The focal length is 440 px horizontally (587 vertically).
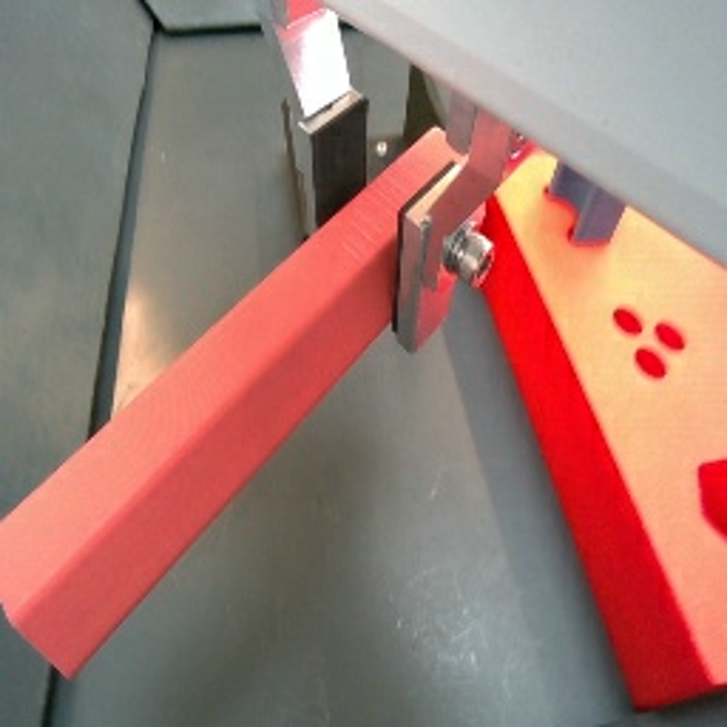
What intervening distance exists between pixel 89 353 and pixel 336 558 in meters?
0.160

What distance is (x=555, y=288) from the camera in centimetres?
23.0

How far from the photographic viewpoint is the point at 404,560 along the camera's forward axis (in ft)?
0.692

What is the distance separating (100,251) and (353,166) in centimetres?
20.4

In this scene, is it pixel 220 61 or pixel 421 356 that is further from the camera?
pixel 220 61

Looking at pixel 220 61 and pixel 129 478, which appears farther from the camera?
pixel 220 61

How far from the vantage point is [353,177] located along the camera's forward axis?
0.154 meters

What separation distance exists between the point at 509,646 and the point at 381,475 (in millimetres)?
82

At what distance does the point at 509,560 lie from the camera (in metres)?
0.213

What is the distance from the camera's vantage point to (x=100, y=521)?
9.5 centimetres

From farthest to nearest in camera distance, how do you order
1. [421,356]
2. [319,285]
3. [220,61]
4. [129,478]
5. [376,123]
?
[220,61], [376,123], [421,356], [319,285], [129,478]

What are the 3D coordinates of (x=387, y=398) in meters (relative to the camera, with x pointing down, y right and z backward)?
(0.015, 0.018, -0.254)

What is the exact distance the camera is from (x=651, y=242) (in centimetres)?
25.1

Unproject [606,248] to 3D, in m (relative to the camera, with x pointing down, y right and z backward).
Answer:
(-0.048, 0.141, -0.247)

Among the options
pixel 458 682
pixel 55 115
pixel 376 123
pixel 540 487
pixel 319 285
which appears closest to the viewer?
pixel 319 285

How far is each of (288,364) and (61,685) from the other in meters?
0.156

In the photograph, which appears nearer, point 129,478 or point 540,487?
point 129,478

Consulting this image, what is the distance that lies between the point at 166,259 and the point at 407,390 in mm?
176

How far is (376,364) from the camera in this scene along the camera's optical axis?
0.870ft

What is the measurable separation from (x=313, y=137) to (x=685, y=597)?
17.7 cm

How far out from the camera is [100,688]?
7.13 inches

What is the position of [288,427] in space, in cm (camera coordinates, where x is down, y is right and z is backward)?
(1.4, -1.9, -12.9)

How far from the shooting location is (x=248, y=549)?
21.1cm
